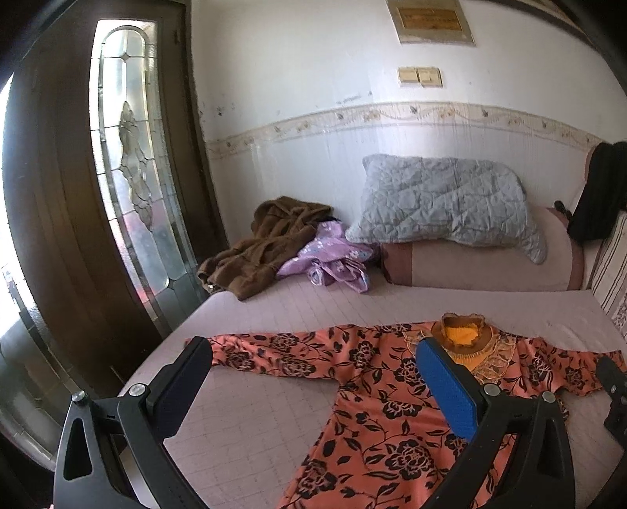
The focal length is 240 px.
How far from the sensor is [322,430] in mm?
322

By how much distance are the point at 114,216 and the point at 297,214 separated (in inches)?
30.50

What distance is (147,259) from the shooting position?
0.814m

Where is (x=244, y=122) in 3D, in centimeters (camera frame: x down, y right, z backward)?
(-74.5, -34.7, -102.6)

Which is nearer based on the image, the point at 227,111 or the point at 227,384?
the point at 227,384

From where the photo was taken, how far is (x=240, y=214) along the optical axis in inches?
50.12

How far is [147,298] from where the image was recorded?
2.683ft

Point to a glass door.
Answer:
(129, 188)

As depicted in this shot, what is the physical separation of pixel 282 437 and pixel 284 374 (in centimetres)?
13.6

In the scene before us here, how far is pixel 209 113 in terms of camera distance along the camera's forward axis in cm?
106.3

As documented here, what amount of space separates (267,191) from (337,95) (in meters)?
0.581

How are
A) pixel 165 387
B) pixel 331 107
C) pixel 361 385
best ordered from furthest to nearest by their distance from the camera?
pixel 331 107 → pixel 361 385 → pixel 165 387

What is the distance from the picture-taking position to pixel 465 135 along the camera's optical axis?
680 millimetres

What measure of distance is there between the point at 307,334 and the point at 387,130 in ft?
2.675

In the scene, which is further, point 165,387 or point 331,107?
point 331,107

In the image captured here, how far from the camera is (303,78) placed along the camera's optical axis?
0.832m

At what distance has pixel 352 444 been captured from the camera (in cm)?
28.4

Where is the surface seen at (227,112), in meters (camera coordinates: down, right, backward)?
(-0.835, -0.458, -1.033)
